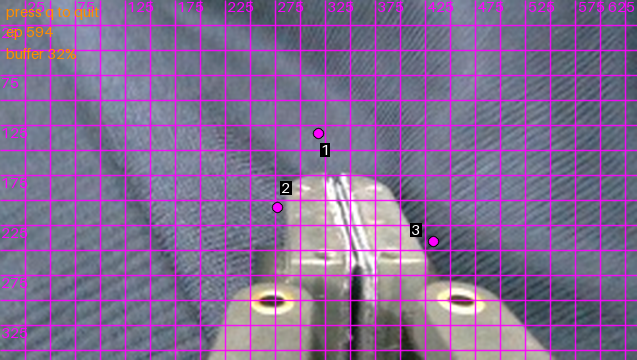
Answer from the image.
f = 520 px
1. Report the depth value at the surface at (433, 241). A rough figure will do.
123 mm
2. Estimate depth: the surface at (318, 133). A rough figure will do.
150 mm
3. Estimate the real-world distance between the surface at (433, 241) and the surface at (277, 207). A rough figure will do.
38 mm
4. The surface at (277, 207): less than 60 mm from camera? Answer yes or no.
no
